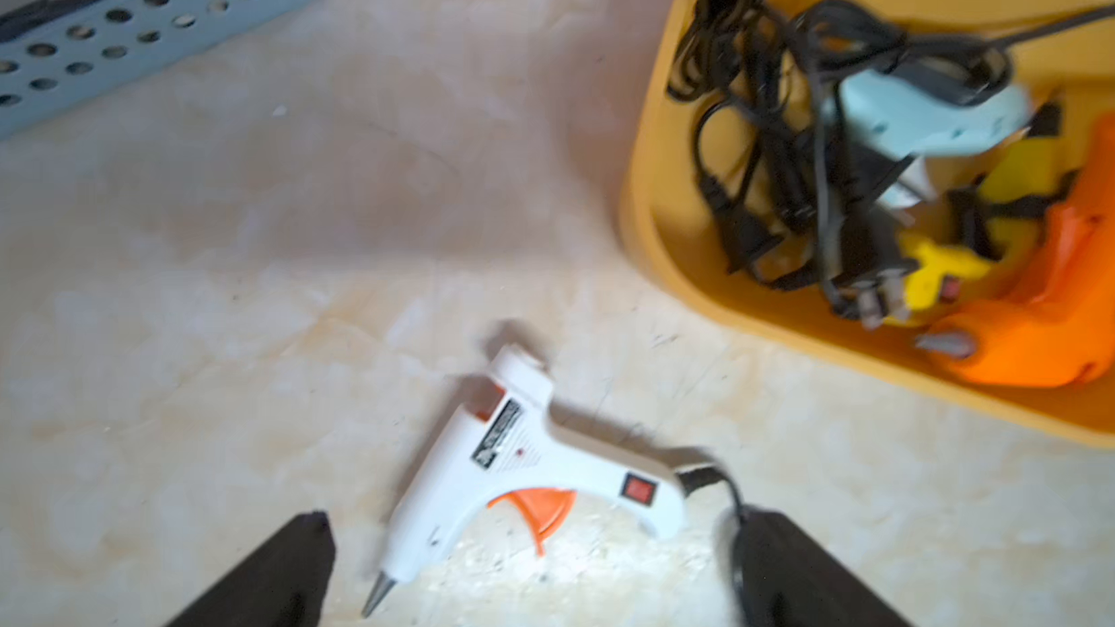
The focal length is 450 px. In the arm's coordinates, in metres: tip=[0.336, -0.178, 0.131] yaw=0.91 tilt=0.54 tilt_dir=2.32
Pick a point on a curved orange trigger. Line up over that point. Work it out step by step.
Curved orange trigger: pixel (543, 505)
Going straight down, the gripper lands at: (511, 420)
Gap right in the picture ~ 0.016 m
Gap up in the picture ~ -0.040 m
Picture right, in the arm's axes = (cos(yaw), sin(yaw)) = (cos(0.91), sin(0.91)) = (0.614, 0.790)
Picture up, in the arm's axes = (-sin(yaw), cos(yaw)) = (-0.790, 0.614)
Move = gap right * picture right + gap up * picture up = 0.016 * (0.614, 0.790) + (-0.040) * (-0.790, 0.614) = (0.041, -0.012) m
New position = tip + move = (0.336, -0.178) + (0.041, -0.012) = (0.377, -0.190) m
Distance to move = sqrt(0.041**2 + (-0.012)**2) = 0.043 m
Lined up already (within 0.02 m)? 0.043 >= 0.02, so no
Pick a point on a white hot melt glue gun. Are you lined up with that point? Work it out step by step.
White hot melt glue gun: pixel (502, 455)
Going straight down, the gripper lands at: (511, 420)
Gap right in the picture ~ -0.003 m
Gap up in the picture ~ -0.014 m
Picture right, in the arm's axes = (cos(yaw), sin(yaw)) = (cos(0.91), sin(0.91)) = (0.614, 0.790)
Picture up, in the arm's axes = (-sin(yaw), cos(yaw)) = (-0.790, 0.614)
Move = gap right * picture right + gap up * picture up = -0.003 * (0.614, 0.790) + (-0.014) * (-0.790, 0.614) = (0.009, -0.011) m
New position = tip + move = (0.336, -0.178) + (0.009, -0.011) = (0.345, -0.189) m
Distance to move = sqrt(0.009**2 + (-0.011)**2) = 0.014 m
Lined up (within 0.02 m)? 0.014 < 0.02, so yes
